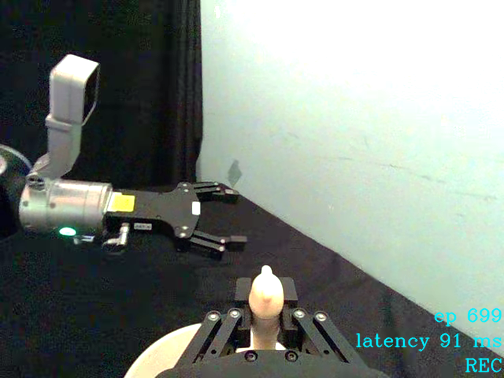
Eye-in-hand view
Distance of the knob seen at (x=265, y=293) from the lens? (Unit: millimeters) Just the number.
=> 134
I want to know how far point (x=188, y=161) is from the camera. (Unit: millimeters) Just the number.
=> 980
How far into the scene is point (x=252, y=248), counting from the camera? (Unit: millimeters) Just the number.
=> 545
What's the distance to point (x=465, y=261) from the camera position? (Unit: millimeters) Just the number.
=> 382
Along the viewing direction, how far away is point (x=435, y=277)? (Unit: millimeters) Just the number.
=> 414
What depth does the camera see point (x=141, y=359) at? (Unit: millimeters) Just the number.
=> 229
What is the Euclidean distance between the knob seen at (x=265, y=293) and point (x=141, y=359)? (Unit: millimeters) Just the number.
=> 153
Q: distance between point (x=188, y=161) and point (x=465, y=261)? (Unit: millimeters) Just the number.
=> 776
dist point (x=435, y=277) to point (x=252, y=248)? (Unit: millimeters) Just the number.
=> 279
